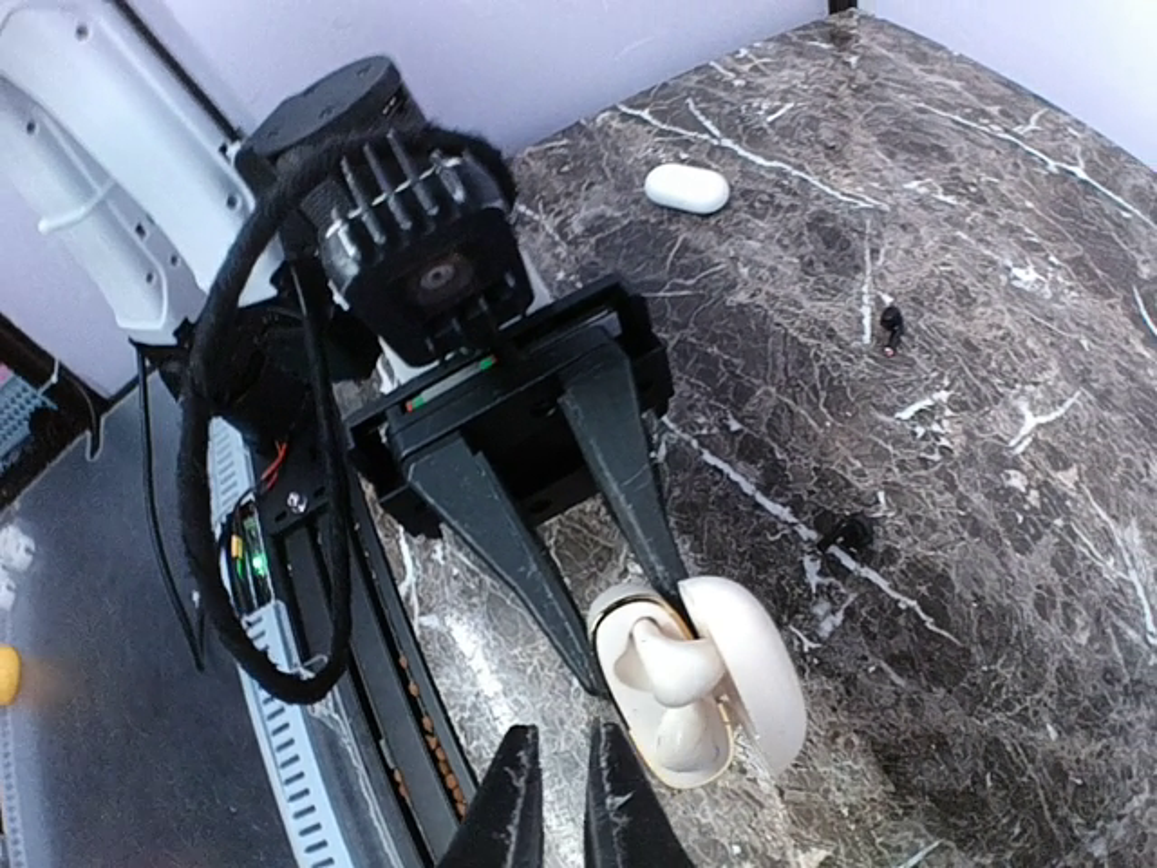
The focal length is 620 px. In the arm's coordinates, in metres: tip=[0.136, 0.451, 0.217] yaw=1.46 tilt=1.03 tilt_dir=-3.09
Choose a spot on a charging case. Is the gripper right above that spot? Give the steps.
Charging case: at (733, 642)
Where the gripper would land: (677, 769)
Gap right in the picture ≈ 0.029 m
Gap up in the picture ≈ 0.021 m
Picture right, in the arm's axes = (cos(yaw), sin(yaw)) = (cos(1.46), sin(1.46)) = (0.111, 0.994)
Picture up, in the arm's axes = (-sin(yaw), cos(yaw)) = (-0.994, 0.111)
Move = gap right · picture right + gap up · picture up = 0.029 · (0.111, 0.994) + 0.021 · (-0.994, 0.111) = (-0.018, 0.031) m
Goal = tip + move = (0.136, 0.451) + (-0.018, 0.031) = (0.118, 0.482) m
Length of the move = √((-0.018)² + 0.031²) = 0.036 m
Lined up (within 0.02 m)? 0.036 ≥ 0.02, so no
